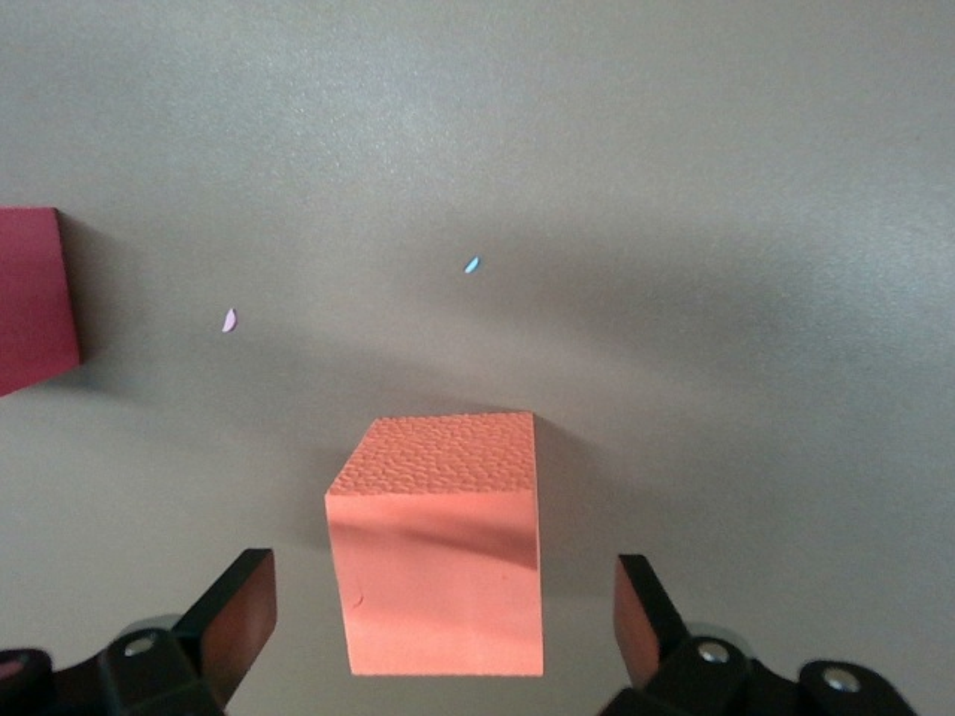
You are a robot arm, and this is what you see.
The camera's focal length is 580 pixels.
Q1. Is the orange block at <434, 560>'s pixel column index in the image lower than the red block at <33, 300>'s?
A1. No

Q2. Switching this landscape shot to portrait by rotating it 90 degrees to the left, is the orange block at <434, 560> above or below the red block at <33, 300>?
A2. Above

